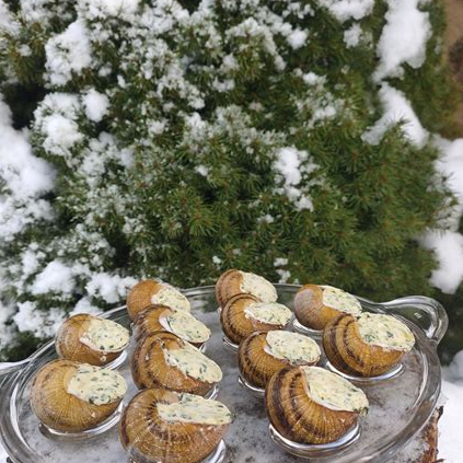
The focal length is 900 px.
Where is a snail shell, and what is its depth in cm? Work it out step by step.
Position in the image: (172, 429)
Edge pixels: (120, 433), (229, 424)
Size in the image = √((229 − 120)² + (433 − 424)²) = 109 px
Actual size ≈ 3.9 cm
Distance = focal length × actual size ÷ size in the image = 900 × 3.9 ÷ 109 = 32.2 cm
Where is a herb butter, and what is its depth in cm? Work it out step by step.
Position in the image: (195, 411)
Edge pixels: (157, 408), (231, 415)
Size in the image = √((231 − 157)² + (415 − 408)²) = 74 px
Actual size ≈ 2.8 cm
Distance = focal length × actual size ÷ size in the image = 900 × 2.8 ÷ 74 = 34.1 cm
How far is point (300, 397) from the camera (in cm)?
33.2
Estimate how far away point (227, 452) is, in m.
0.34
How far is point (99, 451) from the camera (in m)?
0.34
